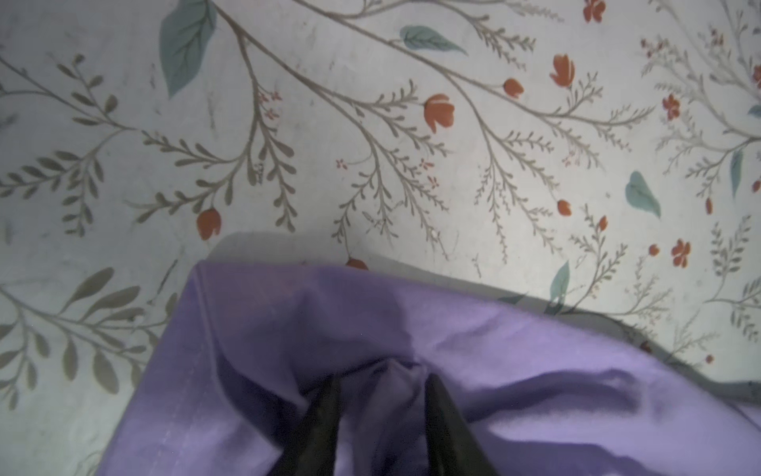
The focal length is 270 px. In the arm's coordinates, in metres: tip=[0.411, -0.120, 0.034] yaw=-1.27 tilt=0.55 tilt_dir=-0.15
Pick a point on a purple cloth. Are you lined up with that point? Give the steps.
Purple cloth: at (572, 405)
Spot straight below the gripper: (373, 382)
Gap right in the image ≈ 0.091 m
Gap up in the image ≈ -0.019 m
Image right, in the arm's axes = (cos(yaw), sin(yaw)) = (cos(-1.27), sin(-1.27)) = (0.296, -0.955)
Image up, in the arm's axes = (-sin(yaw), cos(yaw)) = (0.955, 0.296)
Move = gap right × image right + gap up × image up = 0.091 × (0.296, -0.955) + (-0.019) × (0.955, 0.296) = (0.009, -0.093) m
New position = tip + move = (0.411, -0.120) + (0.009, -0.093) = (0.420, -0.213) m
Length of the move = √(0.009² + (-0.093)²) = 0.093 m
Lined up (within 0.02 m)? 0.093 ≥ 0.02, so no
